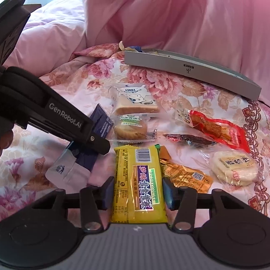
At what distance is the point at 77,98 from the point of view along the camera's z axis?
309mm

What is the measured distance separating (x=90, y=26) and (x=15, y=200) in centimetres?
49.5

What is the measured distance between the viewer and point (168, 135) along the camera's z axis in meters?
0.239

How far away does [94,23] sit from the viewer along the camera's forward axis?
1.266 ft

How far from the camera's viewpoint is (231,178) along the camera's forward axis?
5.94 inches

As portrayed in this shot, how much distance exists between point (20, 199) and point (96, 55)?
0.425 meters

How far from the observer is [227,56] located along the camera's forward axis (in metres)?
0.420

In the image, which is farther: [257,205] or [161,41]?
[161,41]

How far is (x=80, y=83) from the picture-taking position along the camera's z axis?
380 millimetres

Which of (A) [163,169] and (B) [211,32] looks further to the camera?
(B) [211,32]

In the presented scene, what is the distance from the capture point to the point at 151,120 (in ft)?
0.900

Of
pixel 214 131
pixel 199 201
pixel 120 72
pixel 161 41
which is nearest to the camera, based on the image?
pixel 199 201

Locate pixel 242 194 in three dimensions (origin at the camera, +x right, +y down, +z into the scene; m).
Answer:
(0.128, 0.069, 0.139)

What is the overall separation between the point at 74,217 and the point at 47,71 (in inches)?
16.93

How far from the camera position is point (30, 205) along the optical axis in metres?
0.061

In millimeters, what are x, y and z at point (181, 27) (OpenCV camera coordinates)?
(176, -424, 476)

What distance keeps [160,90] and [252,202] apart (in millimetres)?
293
